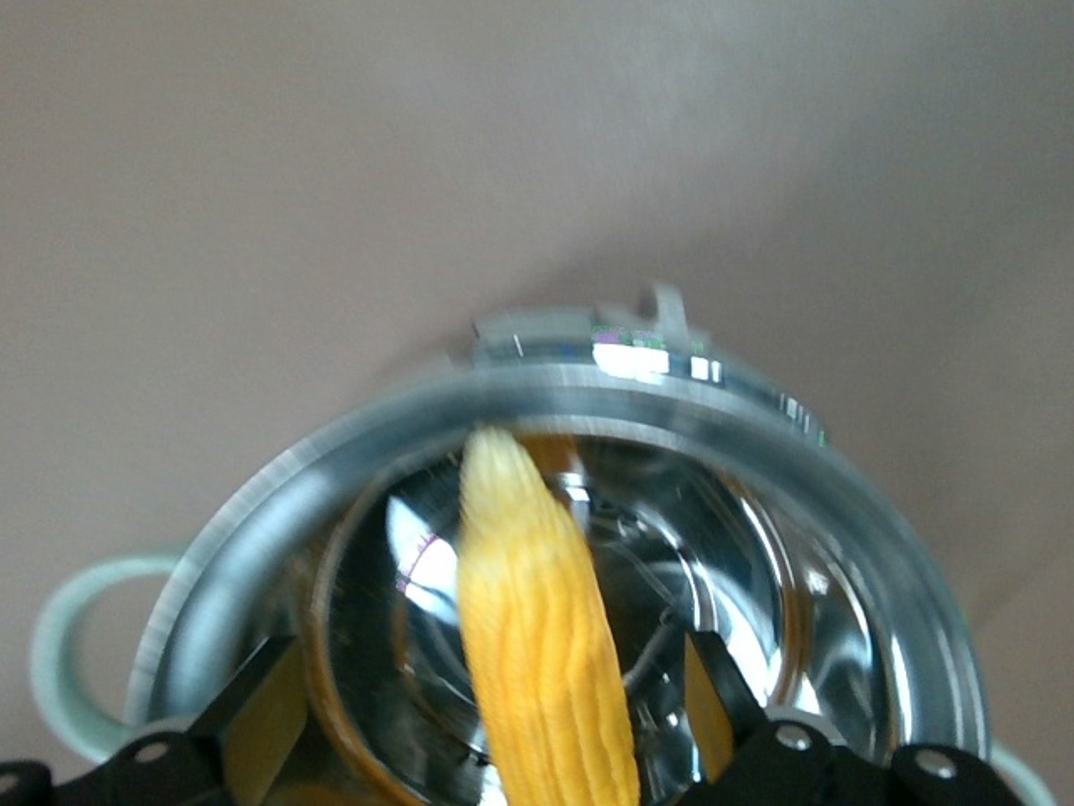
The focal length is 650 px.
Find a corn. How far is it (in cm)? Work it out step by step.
Position in the image: (537, 638)
Edges: (462, 639), (603, 606)
Span in the image = √((603 - 462)² + (639 - 606)²) = 145 px
Physical span ≈ 3.9 cm
Distance = focal length × physical span / span in the image = 650 × 3.9 / 145 = 17.5 cm
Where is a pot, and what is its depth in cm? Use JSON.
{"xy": [252, 504], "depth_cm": 15.4}
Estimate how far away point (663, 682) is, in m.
0.213
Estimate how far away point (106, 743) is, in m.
0.321
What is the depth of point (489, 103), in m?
0.278
